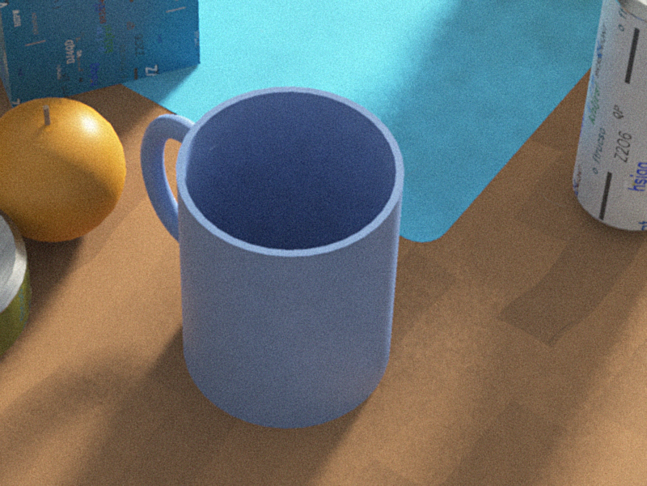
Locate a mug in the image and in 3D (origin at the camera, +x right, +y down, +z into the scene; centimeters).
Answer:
(281, 304), at (-1.6, 2.3, 82.4)

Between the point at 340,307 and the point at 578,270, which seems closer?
the point at 340,307

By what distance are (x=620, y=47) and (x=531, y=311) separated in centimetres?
12.4

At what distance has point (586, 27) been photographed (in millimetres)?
1043

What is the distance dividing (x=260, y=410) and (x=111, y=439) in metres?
0.063

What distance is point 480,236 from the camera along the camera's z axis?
0.956 metres

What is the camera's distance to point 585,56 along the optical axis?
1030 millimetres

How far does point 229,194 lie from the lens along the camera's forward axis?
89.1cm

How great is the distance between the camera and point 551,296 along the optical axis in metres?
0.935

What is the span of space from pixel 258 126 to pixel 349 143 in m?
0.038

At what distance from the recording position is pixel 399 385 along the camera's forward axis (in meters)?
0.902

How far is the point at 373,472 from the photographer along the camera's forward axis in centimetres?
87.4

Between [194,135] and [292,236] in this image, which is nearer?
[194,135]

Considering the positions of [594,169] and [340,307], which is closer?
[340,307]

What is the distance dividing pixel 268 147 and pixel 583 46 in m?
0.220

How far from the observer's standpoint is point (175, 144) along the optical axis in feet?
3.238

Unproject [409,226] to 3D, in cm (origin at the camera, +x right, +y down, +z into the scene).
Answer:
(3.8, -0.7, 95.8)

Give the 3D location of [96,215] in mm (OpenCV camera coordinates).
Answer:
(-97, -12, 923)
